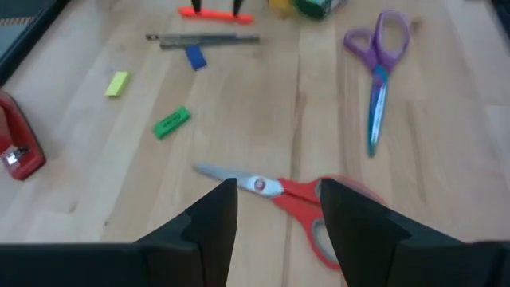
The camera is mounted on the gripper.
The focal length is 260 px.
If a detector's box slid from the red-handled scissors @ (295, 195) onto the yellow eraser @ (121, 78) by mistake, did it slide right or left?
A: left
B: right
A

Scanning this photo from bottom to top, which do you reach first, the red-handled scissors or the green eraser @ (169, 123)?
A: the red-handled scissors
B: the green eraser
A

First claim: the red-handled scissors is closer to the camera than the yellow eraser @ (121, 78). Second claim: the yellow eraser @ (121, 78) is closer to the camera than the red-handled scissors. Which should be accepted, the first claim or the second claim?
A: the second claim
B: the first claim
B

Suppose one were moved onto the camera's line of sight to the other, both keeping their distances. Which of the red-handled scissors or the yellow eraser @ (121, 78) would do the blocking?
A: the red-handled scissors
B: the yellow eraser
A

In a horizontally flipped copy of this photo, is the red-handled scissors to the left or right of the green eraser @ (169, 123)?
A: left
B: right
A

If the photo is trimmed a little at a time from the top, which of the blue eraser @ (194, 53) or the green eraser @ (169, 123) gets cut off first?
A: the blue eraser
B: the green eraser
A

